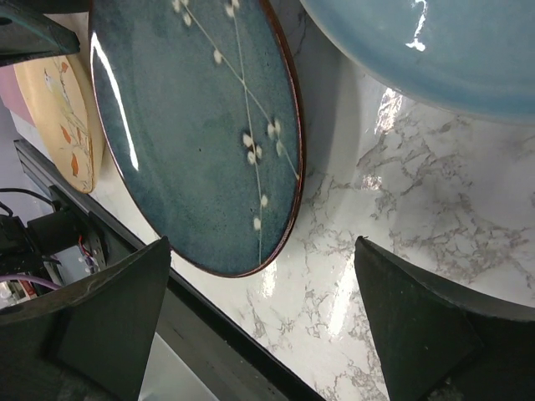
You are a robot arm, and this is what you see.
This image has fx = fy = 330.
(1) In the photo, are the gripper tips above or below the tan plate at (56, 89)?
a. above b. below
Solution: b
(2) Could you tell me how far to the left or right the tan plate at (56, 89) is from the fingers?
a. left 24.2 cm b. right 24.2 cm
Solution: a
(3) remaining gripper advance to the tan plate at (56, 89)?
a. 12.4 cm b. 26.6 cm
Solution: b
